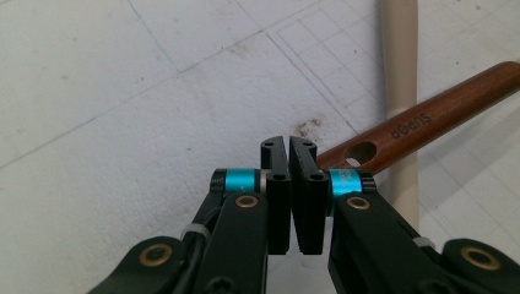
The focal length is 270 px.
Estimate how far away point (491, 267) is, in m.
0.050
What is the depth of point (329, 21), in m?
0.186
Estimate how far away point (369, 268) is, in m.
0.052
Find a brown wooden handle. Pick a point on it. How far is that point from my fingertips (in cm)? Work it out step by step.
Where the fingertips would meet: at (282, 164), depth ≈ 11.4 cm
Brown wooden handle: at (383, 145), depth ≈ 9.8 cm
Forward = object depth − fingertip depth = 9.8 − 11.4 = -1.6 cm
Right of the fingertips ≈ 3.6 cm
Down from the fingertips ≈ -0.8 cm
Total distance = √(forward² + right² + down²) = √((-1.6)² + 3.6² + (-0.8)²) = 4.0 cm
